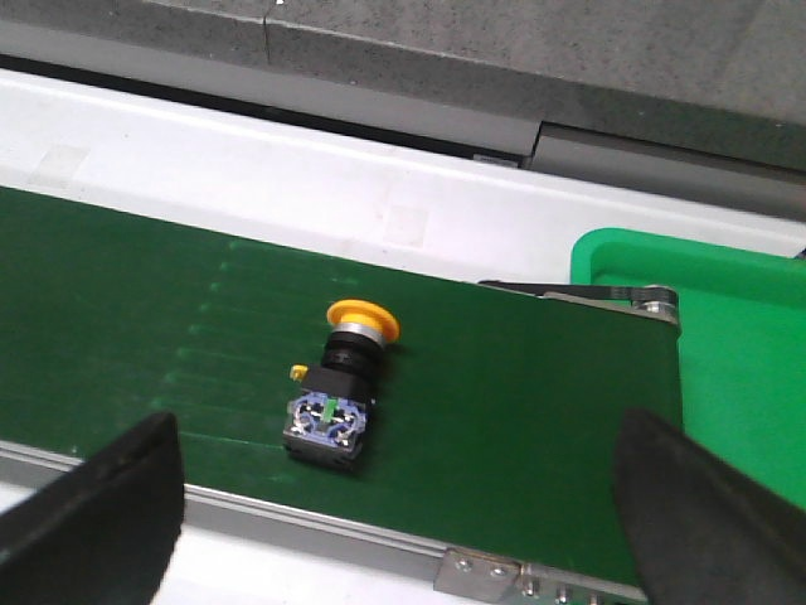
Operator: left or right of the jaws: the green bin located at (705, 328)
Robot: Easy: right.
Operator: How far away from the fingertips is the button located at (338, 392)? Roughly is fine.
Robot: The gap is 0.17 metres.
Operator: Should the TCP slide left or right to align with the belt located at (529, 403)?
Robot: It's right for the belt located at (529, 403).
Operator: Going 0.2 metres along the direction the fingers point: short of the green bin located at (705, 328) still? True or false?
Robot: true
